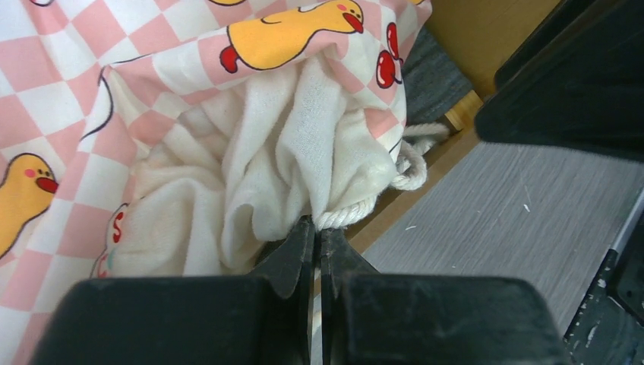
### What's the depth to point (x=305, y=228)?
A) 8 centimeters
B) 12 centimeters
B

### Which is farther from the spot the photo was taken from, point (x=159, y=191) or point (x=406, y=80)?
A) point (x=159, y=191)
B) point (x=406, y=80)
B

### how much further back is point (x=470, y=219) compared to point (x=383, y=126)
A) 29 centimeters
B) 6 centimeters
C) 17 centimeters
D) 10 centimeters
C

